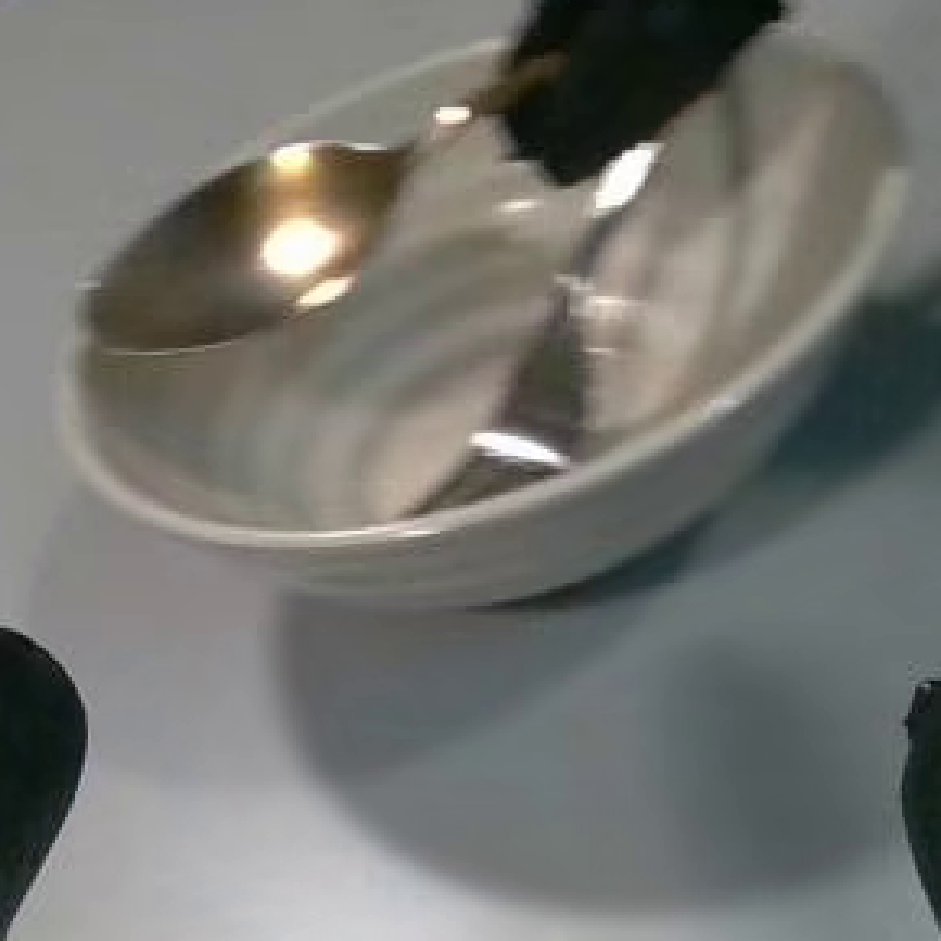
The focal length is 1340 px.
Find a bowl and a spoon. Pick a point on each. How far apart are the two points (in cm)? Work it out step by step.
Bowl: at (284, 450), depth ≈ 29.2 cm
Spoon: at (271, 239), depth ≈ 29.7 cm
Difference in the image plane ≈ 4.8 cm
Depth difference = 29.7 − 29.2 = 0.5 cm
Straight-line distance = √(difference in the image plane² + depth difference²) = √(4.8² + 0.5²) = 4.8 cm
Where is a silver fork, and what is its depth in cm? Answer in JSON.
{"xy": [538, 428], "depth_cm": 27.2}
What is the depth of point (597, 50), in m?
0.222
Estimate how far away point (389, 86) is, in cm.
30.3
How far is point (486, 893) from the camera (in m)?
0.230
